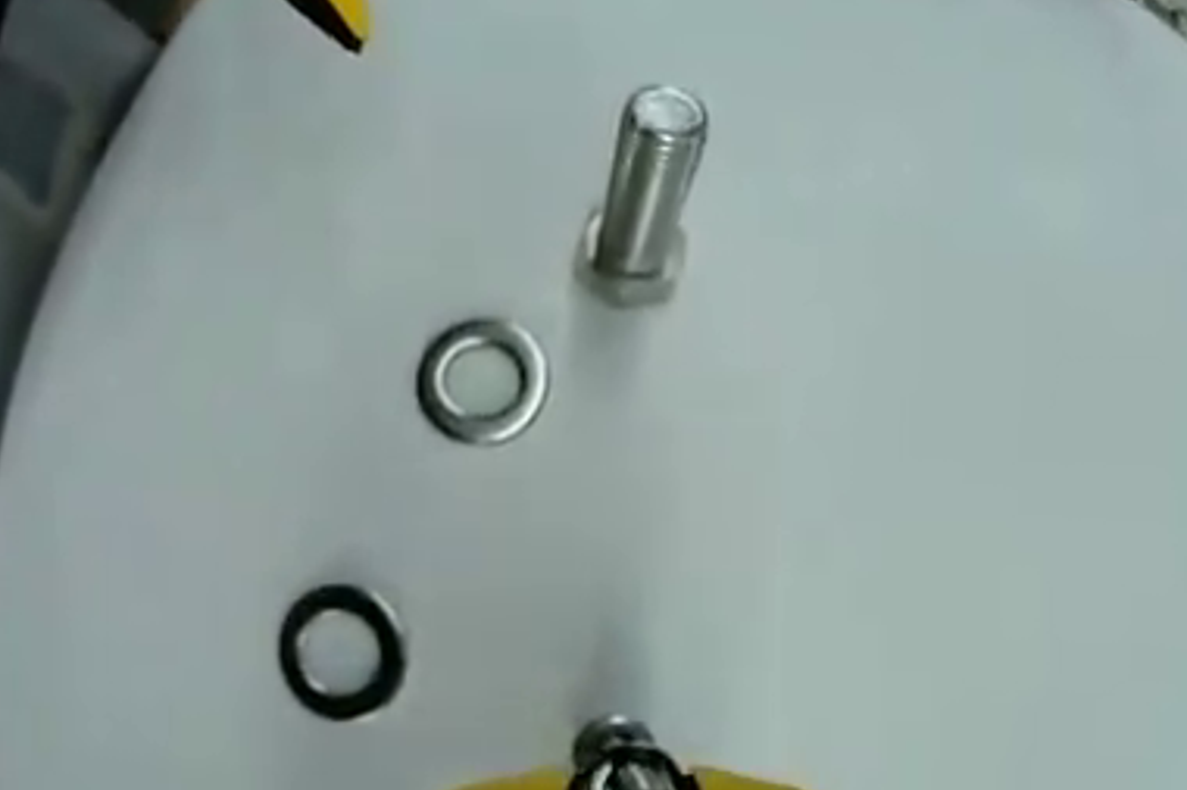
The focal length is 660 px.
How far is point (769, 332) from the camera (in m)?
0.188
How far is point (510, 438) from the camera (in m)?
0.174
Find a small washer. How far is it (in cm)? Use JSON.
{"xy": [507, 338], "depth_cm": 17.9}
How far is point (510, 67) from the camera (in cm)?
20.4
